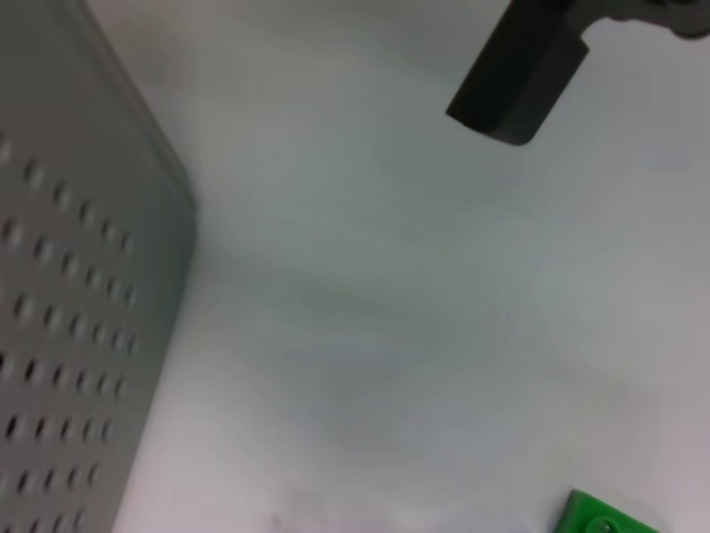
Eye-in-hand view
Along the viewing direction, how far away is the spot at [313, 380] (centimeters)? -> Roughly 19.5 centimeters
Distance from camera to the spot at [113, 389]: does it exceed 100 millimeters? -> Yep
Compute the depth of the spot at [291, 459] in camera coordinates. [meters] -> Roughly 0.190 meters
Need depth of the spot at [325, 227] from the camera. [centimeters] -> Roughly 20.5 centimeters
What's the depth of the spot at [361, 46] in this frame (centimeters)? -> Roughly 21.9 centimeters
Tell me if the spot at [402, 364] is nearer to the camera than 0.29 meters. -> Yep
